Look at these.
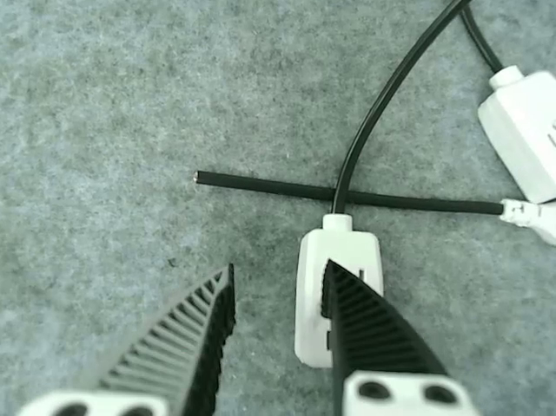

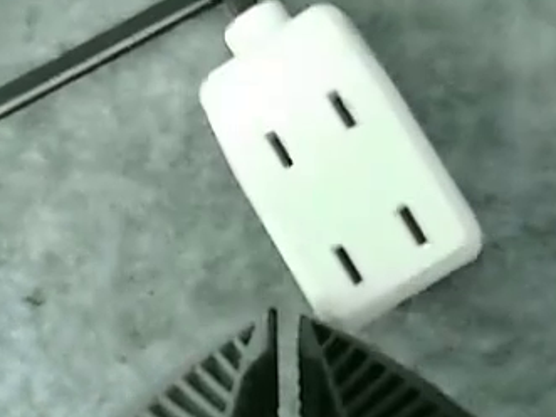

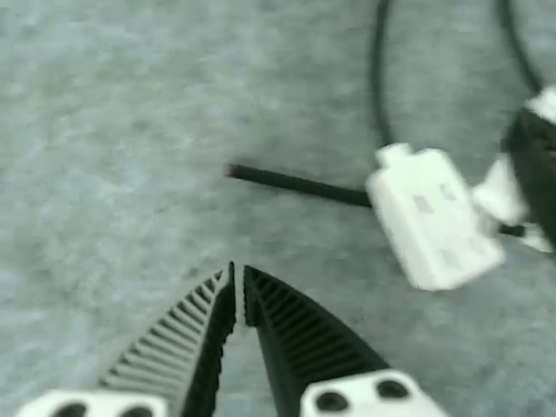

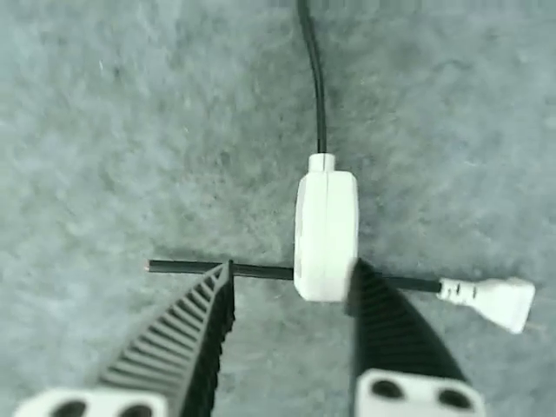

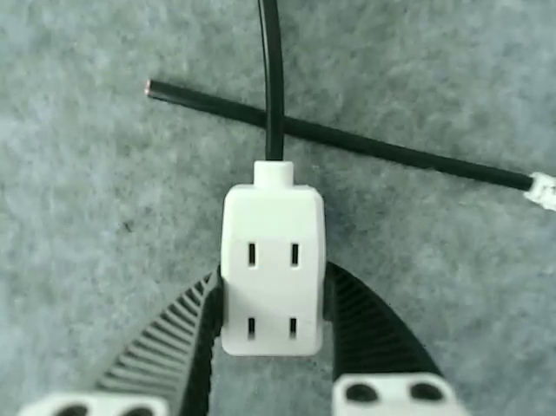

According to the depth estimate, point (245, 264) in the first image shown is 159mm from the camera.
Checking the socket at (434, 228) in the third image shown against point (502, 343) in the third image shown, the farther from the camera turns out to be point (502, 343) in the third image shown.
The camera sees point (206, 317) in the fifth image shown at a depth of 97mm.
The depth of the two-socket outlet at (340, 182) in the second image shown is 120mm.
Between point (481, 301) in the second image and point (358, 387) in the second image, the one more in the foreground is point (358, 387) in the second image.
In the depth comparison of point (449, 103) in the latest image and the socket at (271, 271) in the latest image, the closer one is the socket at (271, 271) in the latest image.
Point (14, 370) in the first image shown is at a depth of 147mm.
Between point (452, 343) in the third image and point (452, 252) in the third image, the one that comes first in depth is point (452, 252) in the third image.
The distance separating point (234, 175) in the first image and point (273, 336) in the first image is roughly 68mm.
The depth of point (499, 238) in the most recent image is 143mm.
